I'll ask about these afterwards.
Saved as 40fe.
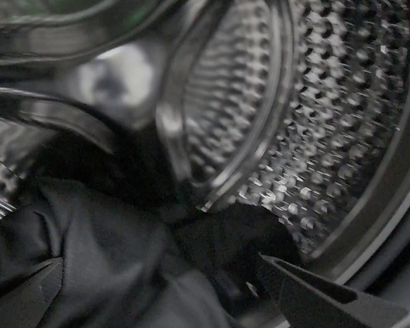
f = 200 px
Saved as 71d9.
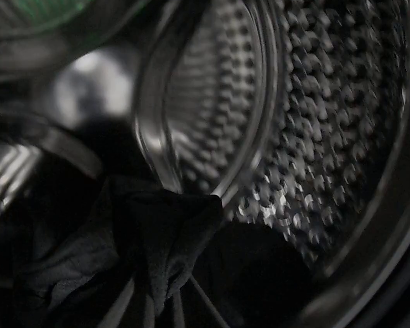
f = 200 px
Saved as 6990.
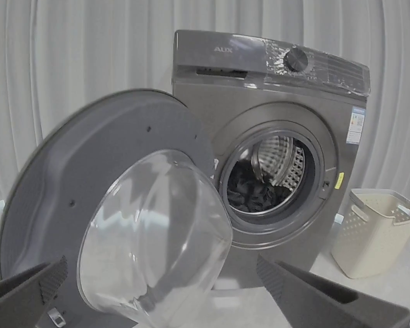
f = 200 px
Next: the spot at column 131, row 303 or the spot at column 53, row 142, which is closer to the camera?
spot at column 53, row 142
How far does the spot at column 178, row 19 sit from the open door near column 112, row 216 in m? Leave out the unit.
0.855
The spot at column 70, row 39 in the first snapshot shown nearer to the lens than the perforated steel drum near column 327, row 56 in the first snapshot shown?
yep
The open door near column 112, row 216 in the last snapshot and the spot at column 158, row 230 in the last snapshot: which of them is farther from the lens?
spot at column 158, row 230 in the last snapshot
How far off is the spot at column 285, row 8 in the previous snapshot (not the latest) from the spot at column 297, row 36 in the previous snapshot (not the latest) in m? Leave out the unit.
0.040
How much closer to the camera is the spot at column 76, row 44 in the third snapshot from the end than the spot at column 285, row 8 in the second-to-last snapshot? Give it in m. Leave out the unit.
0.079
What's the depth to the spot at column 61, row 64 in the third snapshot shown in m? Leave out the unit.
0.686
